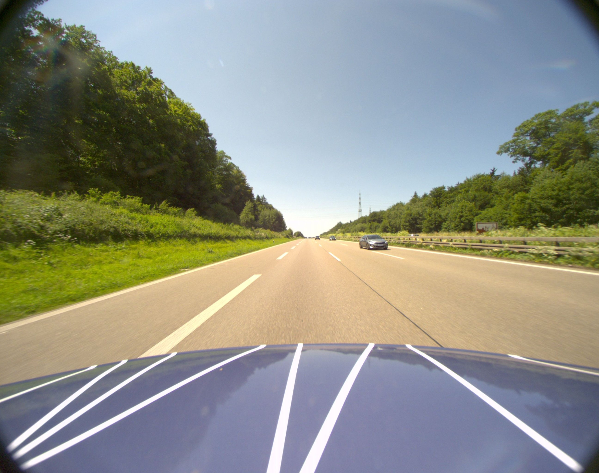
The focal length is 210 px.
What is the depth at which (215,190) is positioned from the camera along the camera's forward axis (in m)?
64.2

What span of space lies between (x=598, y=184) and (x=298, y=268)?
5052 cm

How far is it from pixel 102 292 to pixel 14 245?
5638mm

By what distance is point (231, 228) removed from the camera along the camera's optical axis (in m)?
37.0

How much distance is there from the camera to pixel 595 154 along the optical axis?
33825 mm

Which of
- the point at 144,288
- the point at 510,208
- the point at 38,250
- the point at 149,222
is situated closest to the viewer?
the point at 144,288

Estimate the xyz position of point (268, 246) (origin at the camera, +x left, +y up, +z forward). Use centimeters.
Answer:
(513, -124, 3374)

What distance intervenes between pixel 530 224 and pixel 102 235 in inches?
2294

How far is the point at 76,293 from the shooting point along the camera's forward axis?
6.48m

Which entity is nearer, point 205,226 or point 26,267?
point 26,267

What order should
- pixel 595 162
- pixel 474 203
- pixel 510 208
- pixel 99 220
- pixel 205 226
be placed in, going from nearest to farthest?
1. pixel 99 220
2. pixel 205 226
3. pixel 595 162
4. pixel 510 208
5. pixel 474 203

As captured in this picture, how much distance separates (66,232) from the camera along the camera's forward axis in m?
10.5

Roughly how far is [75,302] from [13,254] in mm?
5237

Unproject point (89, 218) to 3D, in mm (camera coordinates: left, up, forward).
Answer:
(12723, 1249, 12688)

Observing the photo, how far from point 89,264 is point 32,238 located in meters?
2.23

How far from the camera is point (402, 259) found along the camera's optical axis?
41.8 ft

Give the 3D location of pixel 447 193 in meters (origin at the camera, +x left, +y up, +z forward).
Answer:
(-55.59, 17.11, 79.66)

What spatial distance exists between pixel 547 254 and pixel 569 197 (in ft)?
134

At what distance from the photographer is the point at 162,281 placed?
8.67 metres

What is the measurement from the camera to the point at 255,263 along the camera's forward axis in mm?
13475

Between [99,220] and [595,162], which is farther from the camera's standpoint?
[595,162]

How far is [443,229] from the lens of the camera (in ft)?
205

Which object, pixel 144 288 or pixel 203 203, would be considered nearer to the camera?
pixel 144 288
